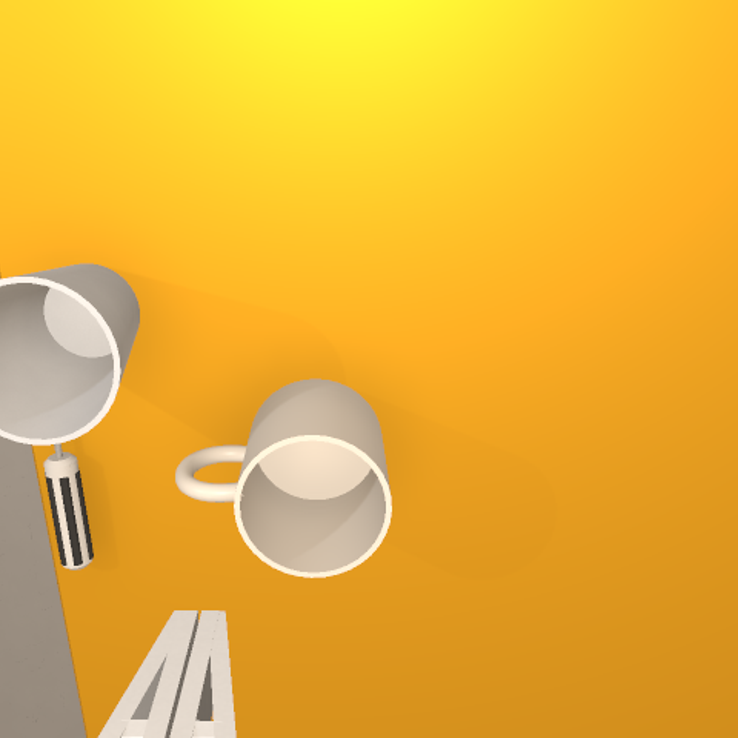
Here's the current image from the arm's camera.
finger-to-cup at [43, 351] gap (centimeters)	37.1
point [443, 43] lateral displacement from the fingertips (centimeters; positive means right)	+8.1
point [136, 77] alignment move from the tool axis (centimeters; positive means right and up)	(-8.3, +7.1)
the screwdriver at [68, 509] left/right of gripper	left
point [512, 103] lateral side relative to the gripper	right
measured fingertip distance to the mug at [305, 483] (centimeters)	38.3
